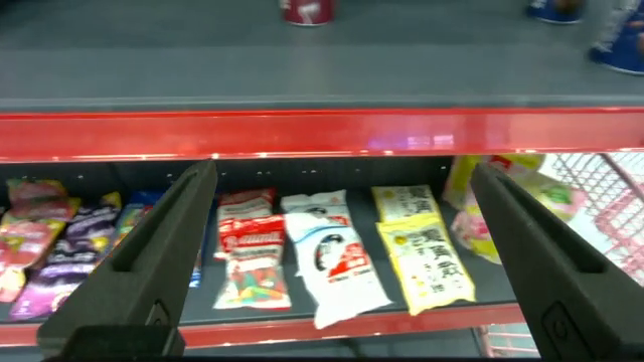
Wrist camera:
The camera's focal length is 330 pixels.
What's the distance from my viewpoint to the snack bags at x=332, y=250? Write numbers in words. twenty inches
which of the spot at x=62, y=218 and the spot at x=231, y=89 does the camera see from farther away the spot at x=62, y=218
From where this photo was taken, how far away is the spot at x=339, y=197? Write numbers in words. twenty-five inches
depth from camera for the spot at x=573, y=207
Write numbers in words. eighteen inches
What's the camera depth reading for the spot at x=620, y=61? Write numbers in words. eleven inches
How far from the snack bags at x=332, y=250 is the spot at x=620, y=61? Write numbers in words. fifteen inches
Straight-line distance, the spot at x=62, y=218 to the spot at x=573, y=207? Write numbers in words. thirty-two inches
